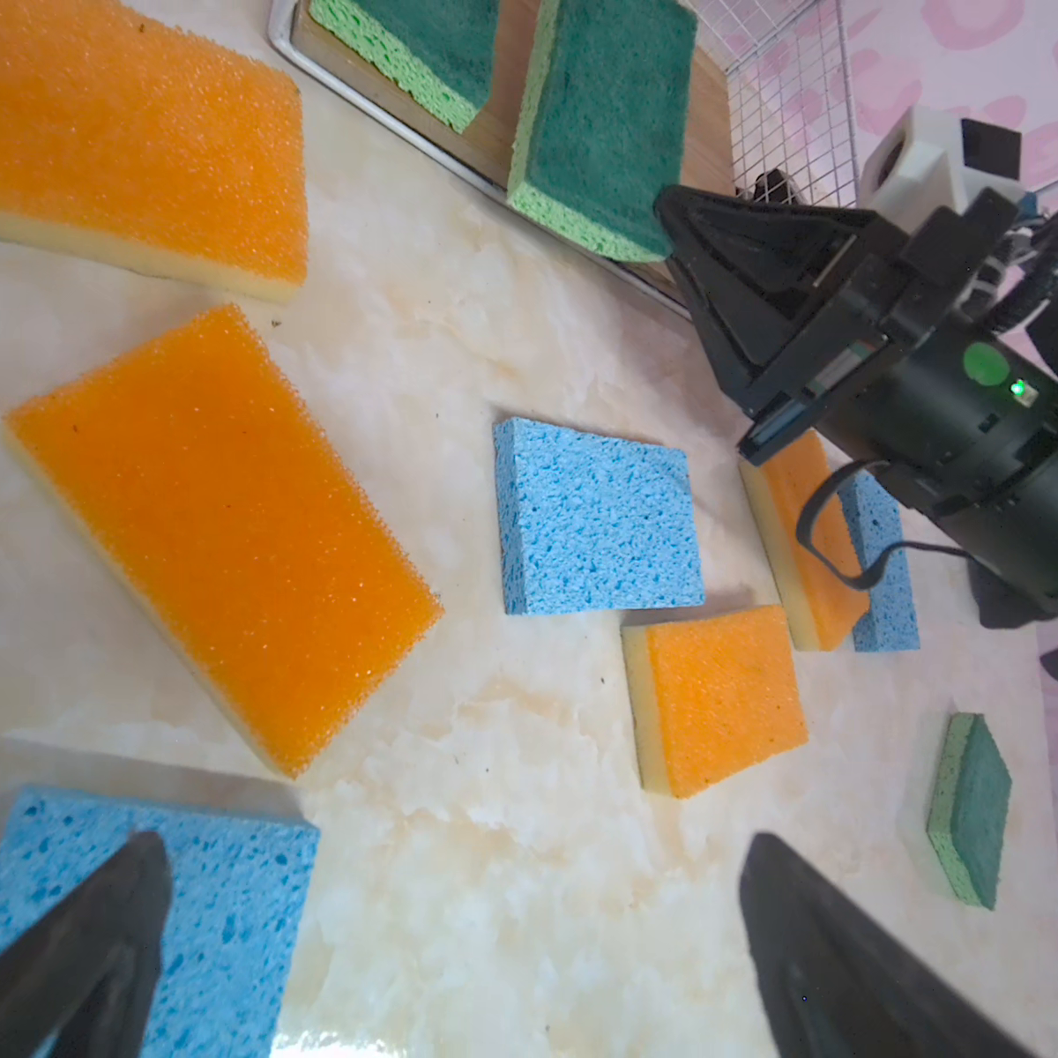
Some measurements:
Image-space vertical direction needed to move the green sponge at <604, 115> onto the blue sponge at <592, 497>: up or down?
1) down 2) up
1)
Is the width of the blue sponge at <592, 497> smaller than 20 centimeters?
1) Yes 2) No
1)
